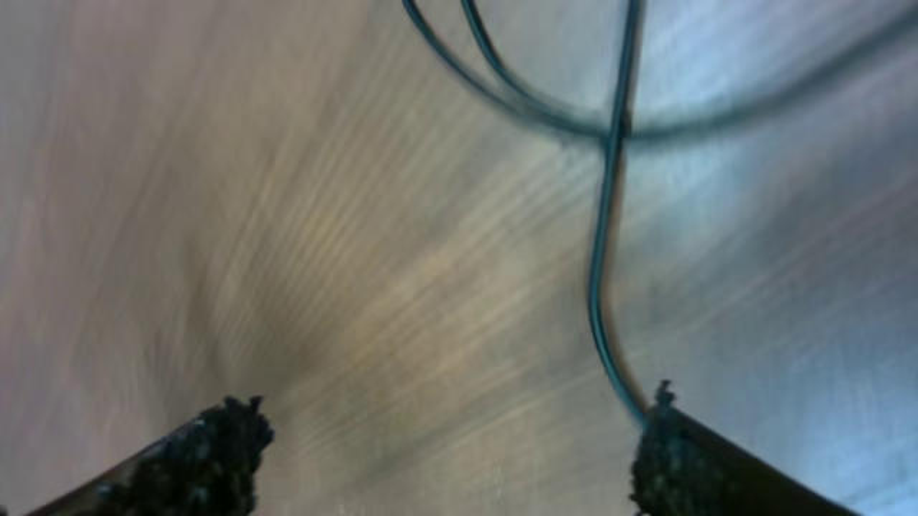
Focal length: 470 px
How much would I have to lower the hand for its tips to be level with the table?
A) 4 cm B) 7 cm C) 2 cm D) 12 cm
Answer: D
